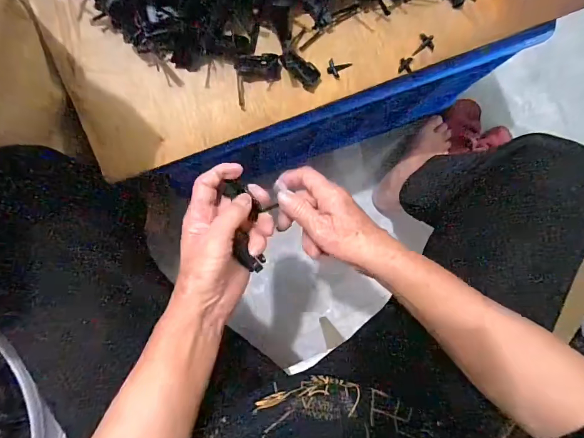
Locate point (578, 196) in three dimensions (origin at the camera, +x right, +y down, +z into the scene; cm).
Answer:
(26.8, -2.1, 32.3)

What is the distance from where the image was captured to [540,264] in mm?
351

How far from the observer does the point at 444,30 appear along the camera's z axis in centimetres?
43.5

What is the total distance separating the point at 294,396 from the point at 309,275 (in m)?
0.413

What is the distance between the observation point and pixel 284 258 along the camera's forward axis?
0.737 m

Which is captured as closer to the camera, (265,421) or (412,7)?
(265,421)

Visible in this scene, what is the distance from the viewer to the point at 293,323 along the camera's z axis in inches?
28.52

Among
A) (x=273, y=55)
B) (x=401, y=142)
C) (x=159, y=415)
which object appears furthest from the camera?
(x=401, y=142)

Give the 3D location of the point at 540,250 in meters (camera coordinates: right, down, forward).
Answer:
(0.253, 0.032, 0.352)

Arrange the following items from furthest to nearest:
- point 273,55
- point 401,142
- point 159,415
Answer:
point 401,142 > point 273,55 > point 159,415

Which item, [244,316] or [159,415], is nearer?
[159,415]

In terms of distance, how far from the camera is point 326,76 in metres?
0.415

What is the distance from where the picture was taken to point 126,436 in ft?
0.922

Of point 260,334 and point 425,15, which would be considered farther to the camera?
point 260,334

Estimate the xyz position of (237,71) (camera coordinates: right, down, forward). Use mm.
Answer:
(-60, -164, 404)

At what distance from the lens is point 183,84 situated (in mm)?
408

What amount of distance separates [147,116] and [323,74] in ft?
0.667

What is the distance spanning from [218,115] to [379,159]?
40.0 cm

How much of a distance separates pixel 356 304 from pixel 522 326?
1.483 ft

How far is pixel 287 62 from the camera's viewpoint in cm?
40.7

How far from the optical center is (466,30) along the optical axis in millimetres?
441

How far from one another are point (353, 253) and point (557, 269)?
0.670ft

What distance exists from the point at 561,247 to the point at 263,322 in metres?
0.524
